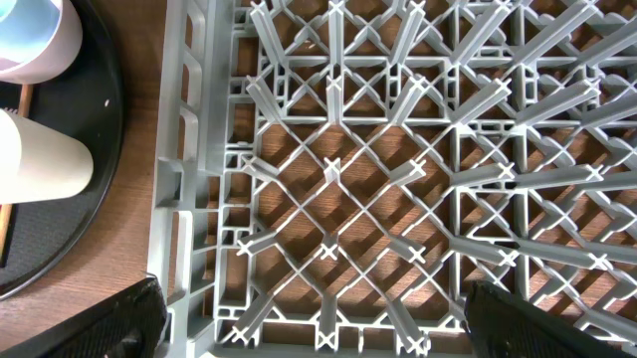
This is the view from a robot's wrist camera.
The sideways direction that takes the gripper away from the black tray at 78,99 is right.
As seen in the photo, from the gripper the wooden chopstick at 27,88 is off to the left.
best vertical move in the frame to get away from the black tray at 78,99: down
